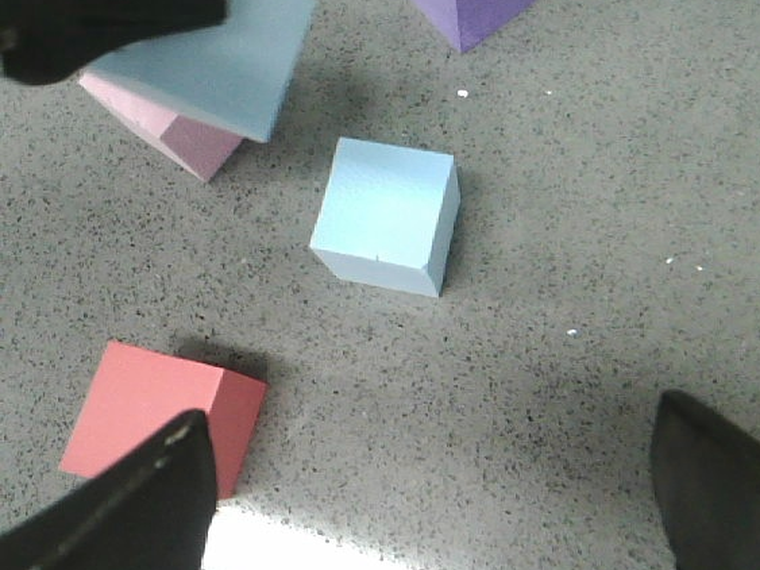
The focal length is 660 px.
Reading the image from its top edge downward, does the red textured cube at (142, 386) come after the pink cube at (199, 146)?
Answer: yes
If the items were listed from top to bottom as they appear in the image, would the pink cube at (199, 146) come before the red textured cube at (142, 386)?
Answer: yes
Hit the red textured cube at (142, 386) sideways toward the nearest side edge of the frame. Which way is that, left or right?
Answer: left
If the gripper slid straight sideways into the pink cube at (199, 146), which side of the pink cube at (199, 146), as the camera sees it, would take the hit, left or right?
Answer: right
